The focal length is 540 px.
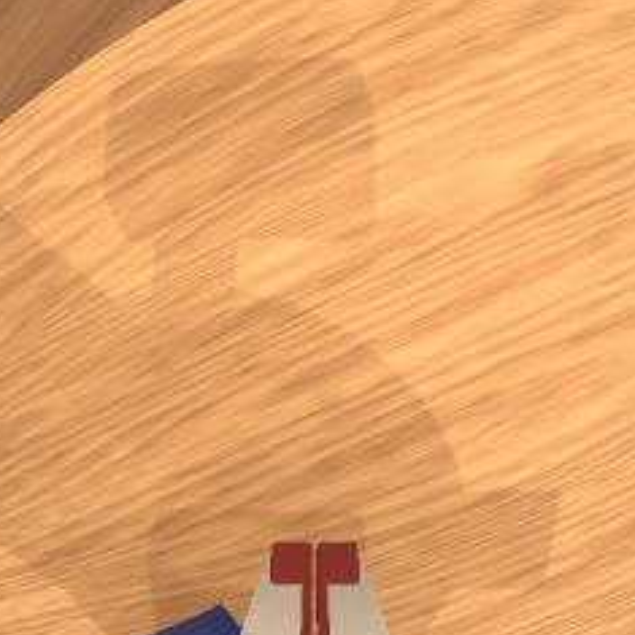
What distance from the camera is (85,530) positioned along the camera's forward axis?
0.118 m

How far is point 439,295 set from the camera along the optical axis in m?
0.105

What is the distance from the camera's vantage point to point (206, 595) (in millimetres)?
116

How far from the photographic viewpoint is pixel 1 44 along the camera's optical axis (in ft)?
0.370

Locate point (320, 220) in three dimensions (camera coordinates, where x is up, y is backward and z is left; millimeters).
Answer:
(19, -106, -1)

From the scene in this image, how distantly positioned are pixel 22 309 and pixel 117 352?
28 mm

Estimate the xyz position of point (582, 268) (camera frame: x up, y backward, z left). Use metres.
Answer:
(0.010, -0.101, -0.054)

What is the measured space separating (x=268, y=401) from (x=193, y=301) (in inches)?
1.02

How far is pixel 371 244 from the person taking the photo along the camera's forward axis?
10.5 centimetres

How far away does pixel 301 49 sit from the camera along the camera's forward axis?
0.104m

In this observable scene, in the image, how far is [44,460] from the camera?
0.118 m

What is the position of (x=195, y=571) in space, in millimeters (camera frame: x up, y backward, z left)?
(-59, -115, 29)

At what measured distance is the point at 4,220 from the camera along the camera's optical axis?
114mm

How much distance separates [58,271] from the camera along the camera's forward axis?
0.373ft
